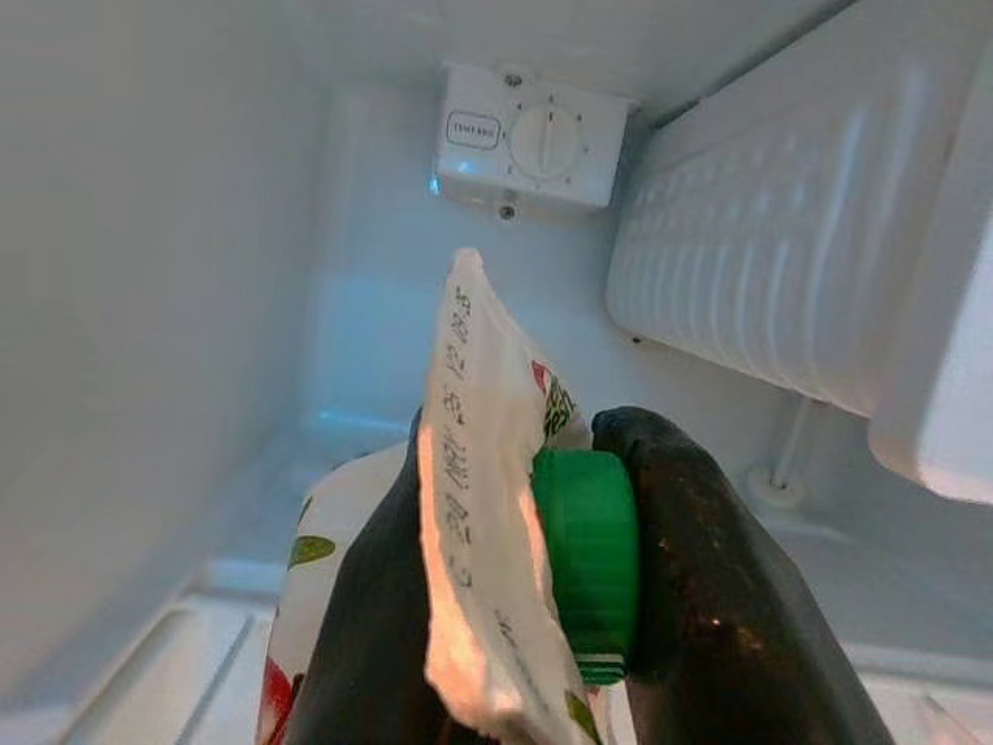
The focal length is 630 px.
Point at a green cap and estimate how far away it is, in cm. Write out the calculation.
Location: (584, 497)
Endpoints: (574, 451), (620, 677)
Apparent size = √((620 − 574)² + (677 − 451)²) = 231 px
True size ≈ 2.6 cm
Depth = focal length × true size ÷ apparent size = 630 × 2.6 ÷ 231 = 7.1 cm
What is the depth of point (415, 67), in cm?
29.5
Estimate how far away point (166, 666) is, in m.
0.171
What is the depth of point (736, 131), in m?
0.212
